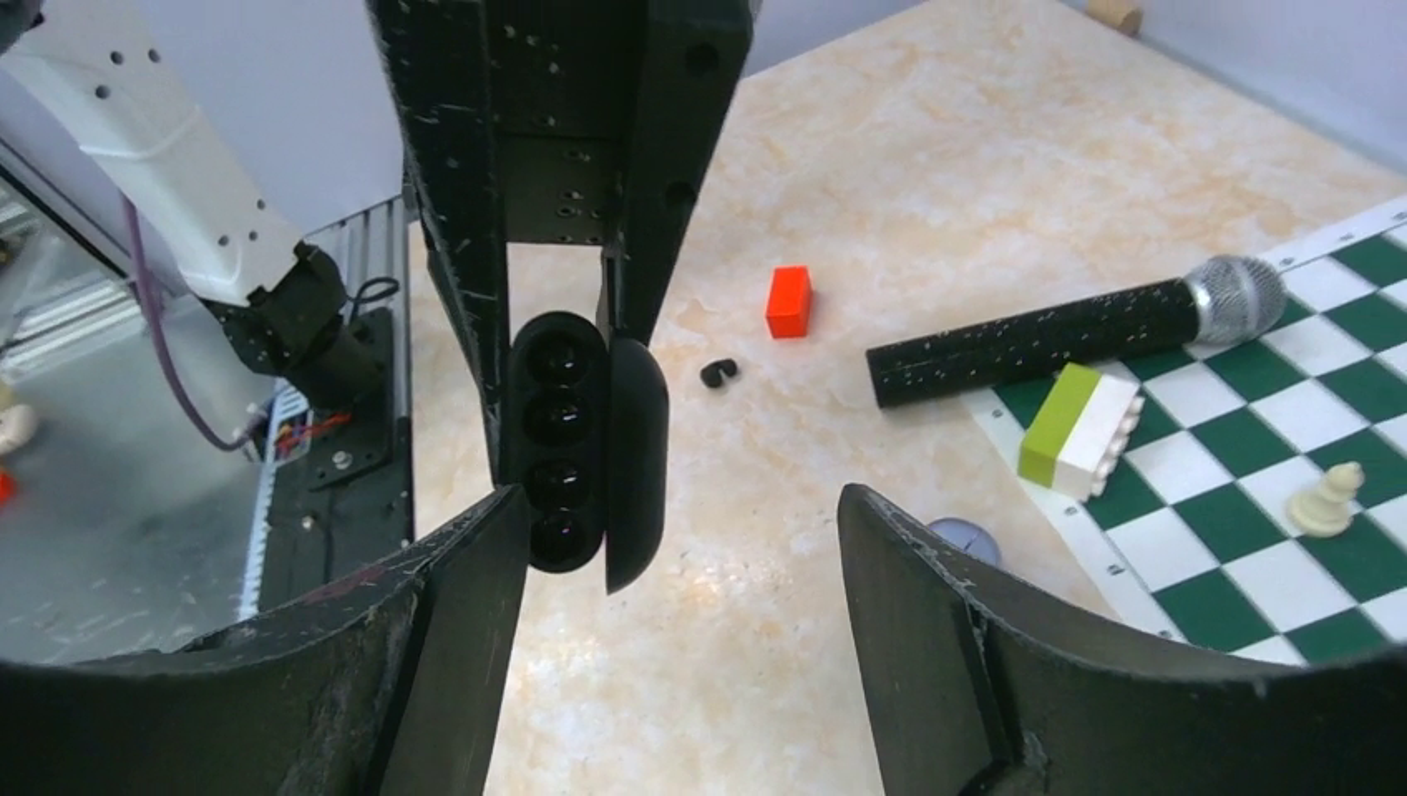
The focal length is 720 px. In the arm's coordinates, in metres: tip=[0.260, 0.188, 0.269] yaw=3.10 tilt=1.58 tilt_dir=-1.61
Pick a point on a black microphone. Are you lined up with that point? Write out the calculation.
Black microphone: at (1218, 307)
Where the gripper would land, going straight down: (814, 790)
Offset right in the image: about 0.253 m
Offset up in the image: about 0.218 m
Image right, in the arm's axes = (cos(yaw), sin(yaw)) = (cos(3.10), sin(3.10)) = (-0.999, 0.042)
Image up, in the arm's axes = (-sin(yaw), cos(yaw)) = (-0.042, -0.999)
Move = offset right * image right + offset up * image up = 0.253 * (-0.999, 0.042) + 0.218 * (-0.042, -0.999) = (-0.262, -0.207) m
Target = tip + move = (0.260, 0.188) + (-0.262, -0.207) = (-0.002, -0.019) m
Distance to move = sqrt((-0.262)^2 + (-0.207)^2) = 0.334 m
Lined up (within 0.02 m)? 0.334 >= 0.02, so no
